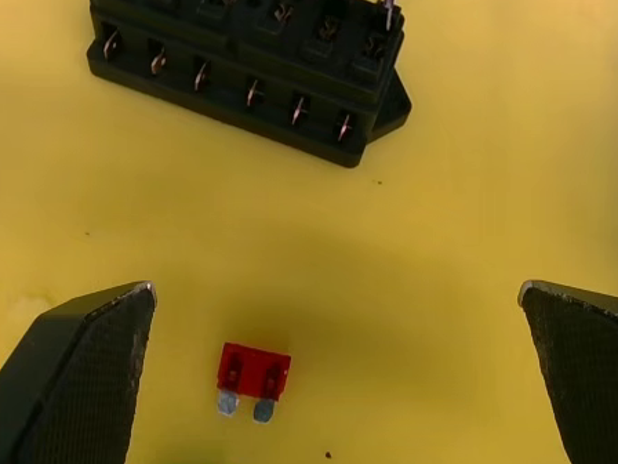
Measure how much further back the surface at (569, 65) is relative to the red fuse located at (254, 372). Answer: approx. 71 mm
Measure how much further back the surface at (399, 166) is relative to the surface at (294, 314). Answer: approx. 27 mm
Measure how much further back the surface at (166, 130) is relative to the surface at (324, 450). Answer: approx. 36 mm
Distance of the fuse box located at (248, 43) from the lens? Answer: approx. 156 mm
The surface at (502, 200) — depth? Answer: approx. 177 mm
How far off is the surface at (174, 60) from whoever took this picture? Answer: approx. 165 mm
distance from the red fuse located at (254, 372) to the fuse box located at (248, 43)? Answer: approx. 91 mm
